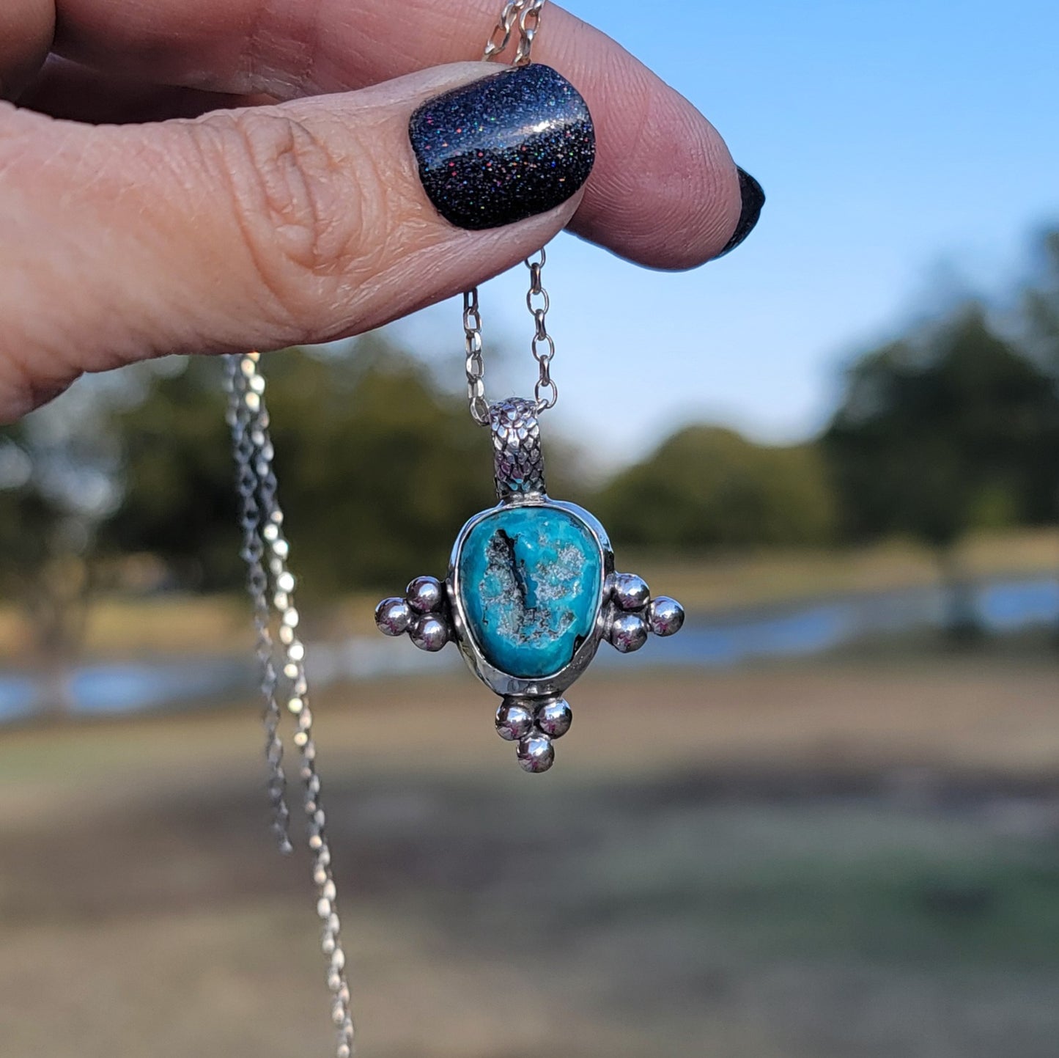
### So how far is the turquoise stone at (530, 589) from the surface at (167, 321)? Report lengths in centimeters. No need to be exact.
4 centimeters.

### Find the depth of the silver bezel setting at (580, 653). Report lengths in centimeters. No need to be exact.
17 centimeters.

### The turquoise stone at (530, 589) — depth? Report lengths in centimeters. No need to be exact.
17 centimeters.

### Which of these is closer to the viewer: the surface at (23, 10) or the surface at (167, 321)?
The surface at (167, 321).

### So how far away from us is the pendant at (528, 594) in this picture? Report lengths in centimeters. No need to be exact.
17 centimeters.

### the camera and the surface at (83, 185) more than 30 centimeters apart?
No.

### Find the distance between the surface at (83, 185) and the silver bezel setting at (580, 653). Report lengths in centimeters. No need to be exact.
6 centimeters.

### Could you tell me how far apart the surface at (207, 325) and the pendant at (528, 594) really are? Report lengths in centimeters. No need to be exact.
4 centimeters.

